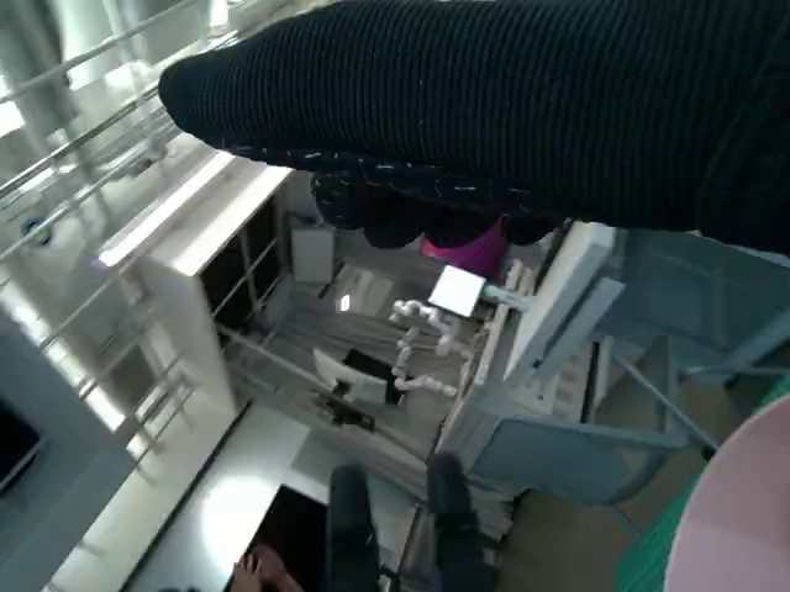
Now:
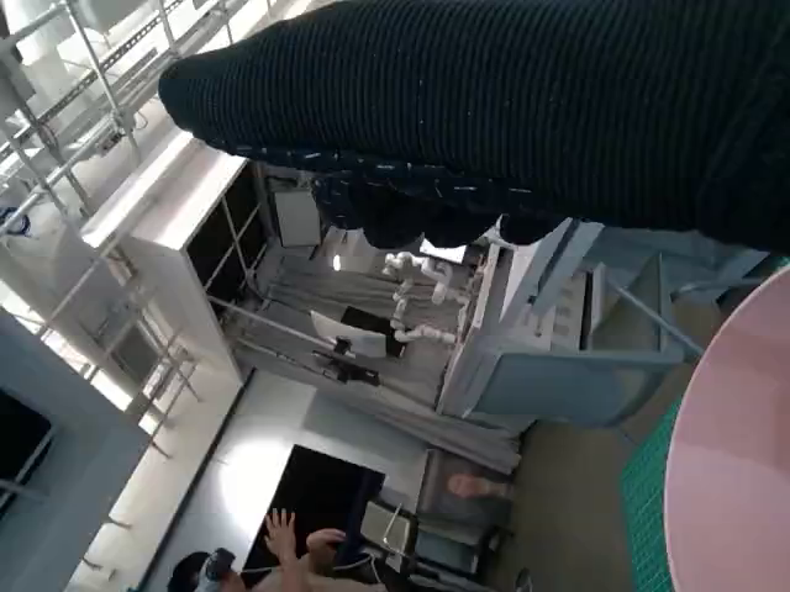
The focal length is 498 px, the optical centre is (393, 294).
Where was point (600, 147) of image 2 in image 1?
on the gripper
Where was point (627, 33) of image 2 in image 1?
on the gripper
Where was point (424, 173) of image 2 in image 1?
on the gripper
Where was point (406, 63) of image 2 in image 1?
moved
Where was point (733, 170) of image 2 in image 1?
on the gripper
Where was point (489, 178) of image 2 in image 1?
on the gripper
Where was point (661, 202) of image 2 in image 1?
on the gripper
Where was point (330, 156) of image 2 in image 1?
on the gripper
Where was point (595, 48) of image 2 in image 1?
on the gripper
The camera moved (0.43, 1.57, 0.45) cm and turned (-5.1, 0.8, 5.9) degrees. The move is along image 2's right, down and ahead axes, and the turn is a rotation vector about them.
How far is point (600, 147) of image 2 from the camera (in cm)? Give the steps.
Same point in image 1: it moves with the camera, so can't triangulate
Depth by eye ≈ 7.1 cm
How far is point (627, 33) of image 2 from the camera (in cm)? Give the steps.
Same point in image 1: it moves with the camera, so can't triangulate
Depth by eye ≈ 6.7 cm
